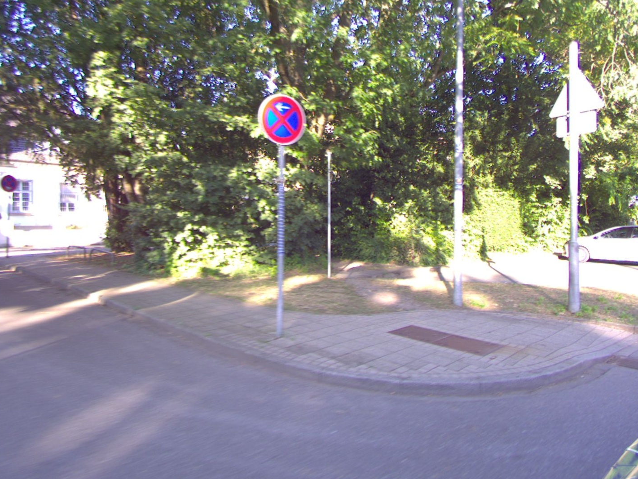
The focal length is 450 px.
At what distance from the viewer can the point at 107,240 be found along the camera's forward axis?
58.1 feet

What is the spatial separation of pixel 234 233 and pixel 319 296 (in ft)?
11.6

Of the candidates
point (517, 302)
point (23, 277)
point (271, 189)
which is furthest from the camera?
point (271, 189)

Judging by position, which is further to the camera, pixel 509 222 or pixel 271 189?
pixel 509 222

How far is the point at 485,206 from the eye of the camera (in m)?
17.2

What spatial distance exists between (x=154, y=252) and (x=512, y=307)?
26.1ft

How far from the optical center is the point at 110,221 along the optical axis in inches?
692

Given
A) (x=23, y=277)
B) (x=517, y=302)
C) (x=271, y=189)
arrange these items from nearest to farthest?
(x=517, y=302) → (x=23, y=277) → (x=271, y=189)

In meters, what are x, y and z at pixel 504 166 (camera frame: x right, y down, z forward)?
(6.89, -2.65, 17.18)

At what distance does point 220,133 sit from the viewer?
10.4 metres

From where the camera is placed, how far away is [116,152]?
11269 millimetres

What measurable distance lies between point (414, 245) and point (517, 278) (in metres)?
3.21

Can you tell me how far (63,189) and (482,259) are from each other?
26.5 metres

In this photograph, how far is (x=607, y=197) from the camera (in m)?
20.1

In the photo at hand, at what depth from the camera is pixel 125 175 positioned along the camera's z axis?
1140 cm

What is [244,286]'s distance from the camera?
894 centimetres

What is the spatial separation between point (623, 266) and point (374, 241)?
339 inches

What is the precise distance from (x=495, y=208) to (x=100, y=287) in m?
14.3

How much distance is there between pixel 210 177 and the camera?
393 inches

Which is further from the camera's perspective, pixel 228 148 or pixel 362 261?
pixel 362 261

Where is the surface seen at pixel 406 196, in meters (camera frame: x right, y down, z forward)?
(3.18, -1.51, 16.61)

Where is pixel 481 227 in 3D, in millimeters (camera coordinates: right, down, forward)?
(5968, -454, 17067)
